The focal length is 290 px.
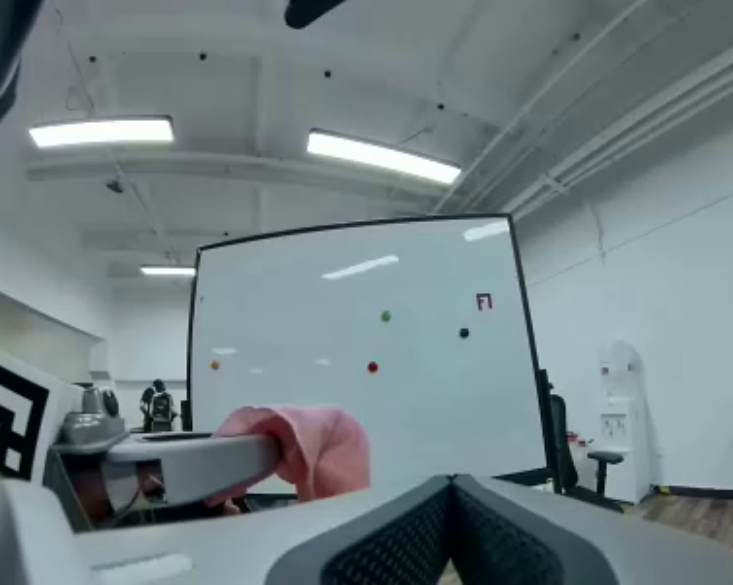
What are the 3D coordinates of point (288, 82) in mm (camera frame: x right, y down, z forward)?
(-805, -1928, 2541)

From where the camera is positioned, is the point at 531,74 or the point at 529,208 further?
the point at 529,208

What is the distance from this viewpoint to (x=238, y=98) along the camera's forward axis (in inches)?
105.82

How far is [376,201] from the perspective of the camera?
156.12 inches

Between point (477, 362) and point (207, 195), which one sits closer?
point (477, 362)

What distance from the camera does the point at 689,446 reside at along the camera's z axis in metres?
1.10

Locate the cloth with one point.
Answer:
(294, 446)

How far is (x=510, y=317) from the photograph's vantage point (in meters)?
0.86

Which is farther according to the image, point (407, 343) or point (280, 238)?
point (280, 238)

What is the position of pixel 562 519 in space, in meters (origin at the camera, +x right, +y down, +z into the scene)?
(0.048, 0.060, 0.051)

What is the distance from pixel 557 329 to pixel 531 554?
3.30 metres

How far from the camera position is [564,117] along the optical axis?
217.3 cm

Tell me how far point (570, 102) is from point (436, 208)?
2.02m

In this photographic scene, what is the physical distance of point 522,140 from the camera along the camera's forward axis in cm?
263.7

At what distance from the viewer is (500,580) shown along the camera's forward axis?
0.06 m

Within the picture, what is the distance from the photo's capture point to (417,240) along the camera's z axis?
3.294ft

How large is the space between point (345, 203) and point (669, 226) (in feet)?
12.04

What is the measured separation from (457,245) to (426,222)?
0.458ft
